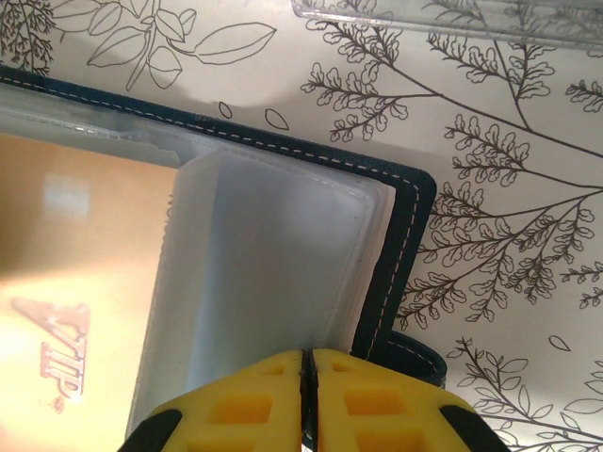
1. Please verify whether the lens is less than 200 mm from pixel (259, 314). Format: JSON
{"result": true}
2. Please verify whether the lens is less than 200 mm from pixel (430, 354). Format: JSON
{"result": true}
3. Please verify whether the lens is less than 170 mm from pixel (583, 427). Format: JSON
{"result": true}
